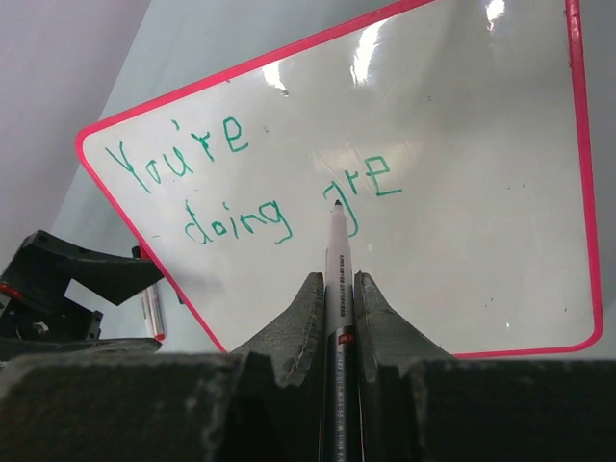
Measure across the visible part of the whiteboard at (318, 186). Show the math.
Real size ≈ 35.5 cm
Endpoints: (110, 201), (590, 168)
Size in pixels = √((590 − 110)² + (201 − 168)²) = 481 px
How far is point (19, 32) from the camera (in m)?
0.597
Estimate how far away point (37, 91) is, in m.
0.640
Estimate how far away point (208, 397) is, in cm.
3.3
